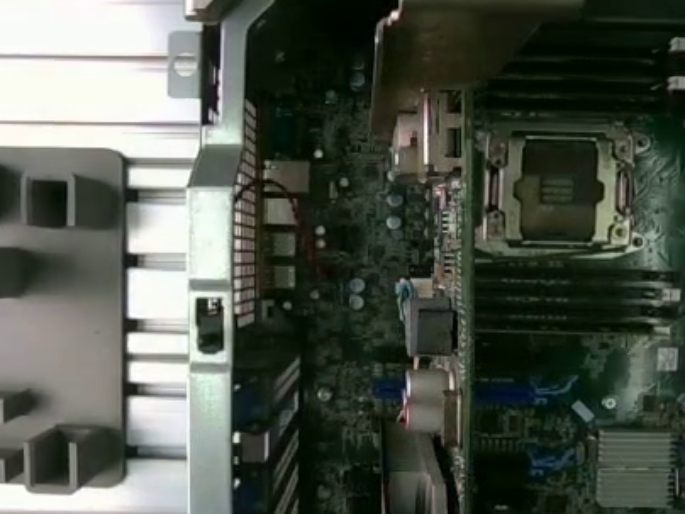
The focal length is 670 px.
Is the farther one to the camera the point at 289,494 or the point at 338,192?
the point at 338,192

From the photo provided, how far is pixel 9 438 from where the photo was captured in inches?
16.31

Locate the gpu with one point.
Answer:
(450,396)

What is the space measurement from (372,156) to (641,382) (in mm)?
202

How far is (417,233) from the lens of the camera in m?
0.381

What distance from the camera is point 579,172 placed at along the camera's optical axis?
14.62 inches

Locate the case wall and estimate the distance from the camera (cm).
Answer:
(217,311), 24.0 cm

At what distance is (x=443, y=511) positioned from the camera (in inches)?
4.58

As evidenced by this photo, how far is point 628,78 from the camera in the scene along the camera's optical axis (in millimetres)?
369

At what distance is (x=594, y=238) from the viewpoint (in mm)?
369

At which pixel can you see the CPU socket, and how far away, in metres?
(573, 187), 0.372 metres

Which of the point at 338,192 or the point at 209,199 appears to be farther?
the point at 338,192

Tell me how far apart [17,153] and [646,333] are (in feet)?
1.265

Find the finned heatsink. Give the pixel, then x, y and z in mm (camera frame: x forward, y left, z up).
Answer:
[633, 469], at (366, -167, -122)

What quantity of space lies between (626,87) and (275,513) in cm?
29.2

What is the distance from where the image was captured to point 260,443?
28.2 cm

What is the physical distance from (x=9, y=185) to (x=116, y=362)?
0.125 m

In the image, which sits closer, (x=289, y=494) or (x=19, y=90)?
(x=289, y=494)

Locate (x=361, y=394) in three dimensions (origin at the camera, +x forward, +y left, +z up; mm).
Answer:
(384, -12, -80)

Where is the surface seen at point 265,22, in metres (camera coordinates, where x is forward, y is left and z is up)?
(0.266, 0.029, 0.090)

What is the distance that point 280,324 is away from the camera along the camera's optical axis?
1.222 feet
